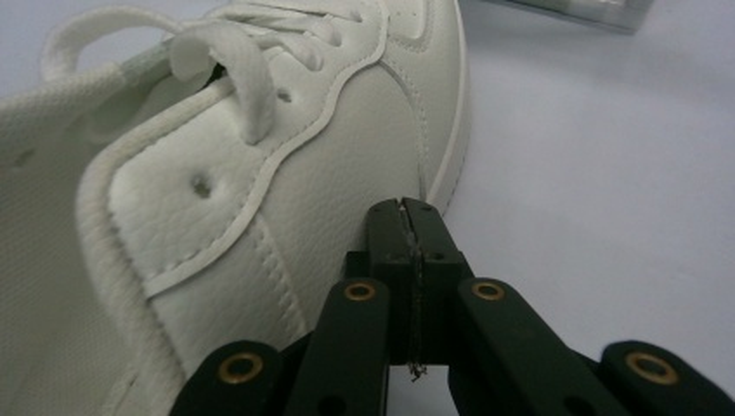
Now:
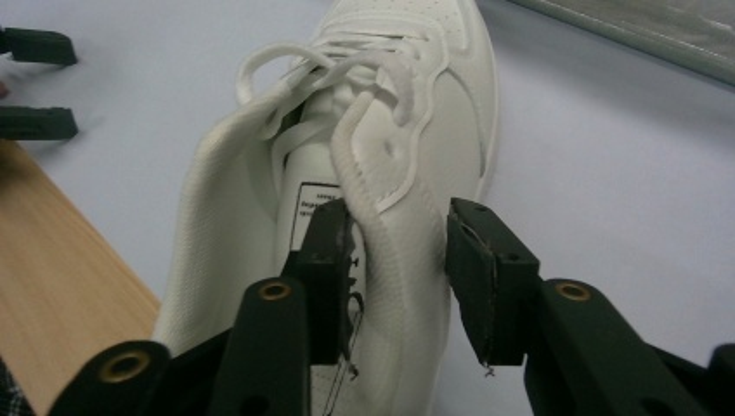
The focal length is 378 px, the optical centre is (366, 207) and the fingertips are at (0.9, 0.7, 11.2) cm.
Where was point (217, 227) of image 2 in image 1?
out of view
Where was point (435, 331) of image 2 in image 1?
[140, 280]
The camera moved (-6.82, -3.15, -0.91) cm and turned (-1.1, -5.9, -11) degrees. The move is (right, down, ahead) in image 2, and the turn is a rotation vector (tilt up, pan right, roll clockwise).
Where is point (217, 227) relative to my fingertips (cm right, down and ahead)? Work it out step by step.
Match in image 1: out of view, so can't triangulate
Depth ~ 12.1 cm
Right of the camera = (x - centre x) * depth / focal length = (217 - 366) * 12.1 / 378 = -4.8 cm
Down from the camera = (y - centre y) * depth / focal length = (227 - 207) * 12.1 / 378 = 0.6 cm
From the fingertips = (right, down, depth) - fingertips = (-4.8, 0.6, 12.1) - (0.9, 0.7, 11.2) = (-5.7, -0.1, 0.9) cm
Between the fingers? no
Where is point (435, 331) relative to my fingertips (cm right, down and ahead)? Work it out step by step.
Match in image 1: (140, 280)
Lens distortion: small
Without the rotation = (140, 280) rotated by (1.1, 5.9, 11) degrees = (182, 230)
Parallax in x = 182 - 435 = -253 px
Pixels from centre = 182 - 366 = -184 px
Depth = (focal length * move right - pixels from centre * move ahead) / parallax = (378 * (-6.82) - (-184) * (-0.91)) / (-253) = (-2577.96 - 167.44) / (-253) = -2745.4 / (-253) = 10.9 cm
Right of the camera = (x - centre x) * depth / focal length = (435 - 366) * 10.9 / 378 = 2.0 cm
Down from the camera = (y - centre y) * depth / focal length = (331 - 207) * 10.9 / 378 = 3.6 cm
From the fingertips = (right, down, depth) - fingertips = (2.0, 3.6, 10.9) - (0.9, 0.7, 11.2) = (1.1, 2.9, -0.3) cm
Between the fingers? no
